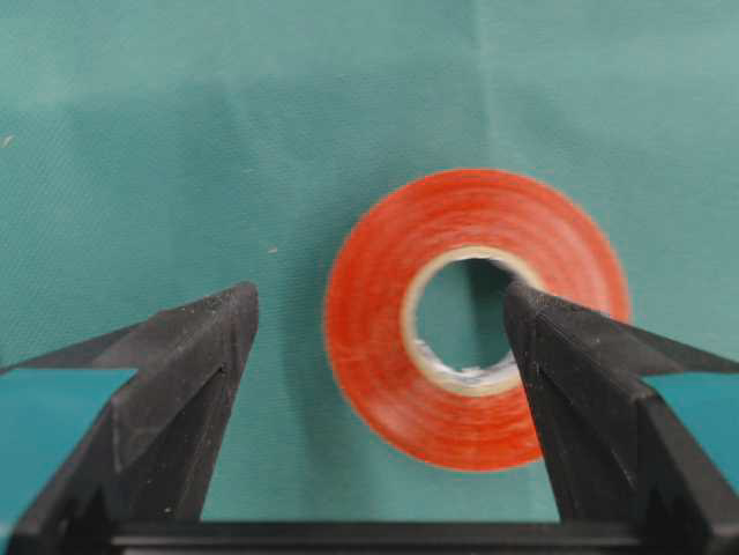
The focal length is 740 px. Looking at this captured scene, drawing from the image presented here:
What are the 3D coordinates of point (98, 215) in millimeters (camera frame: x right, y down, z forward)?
(-73, -12, 203)

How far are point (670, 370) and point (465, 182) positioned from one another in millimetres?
91

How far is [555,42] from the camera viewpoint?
0.206 metres

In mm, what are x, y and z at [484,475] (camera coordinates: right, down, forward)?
(32, 59, 205)

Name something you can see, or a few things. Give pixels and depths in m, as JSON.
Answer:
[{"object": "orange tape roll", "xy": [370, 335], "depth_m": 0.188}]

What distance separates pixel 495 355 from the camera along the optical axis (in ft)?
0.678

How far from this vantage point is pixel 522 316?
15.2 centimetres

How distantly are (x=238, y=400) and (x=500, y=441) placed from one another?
7.1cm

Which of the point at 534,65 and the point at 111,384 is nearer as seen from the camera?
the point at 111,384

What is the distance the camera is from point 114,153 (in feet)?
0.669

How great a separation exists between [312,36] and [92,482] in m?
0.143

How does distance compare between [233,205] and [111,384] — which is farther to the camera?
[233,205]

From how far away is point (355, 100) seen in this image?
206 mm

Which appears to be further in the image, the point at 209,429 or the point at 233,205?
the point at 233,205

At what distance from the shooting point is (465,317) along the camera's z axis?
0.679 ft

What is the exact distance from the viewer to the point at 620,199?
0.207m

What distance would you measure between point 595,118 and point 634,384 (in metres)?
0.122

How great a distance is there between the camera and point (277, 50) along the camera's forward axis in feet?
0.673
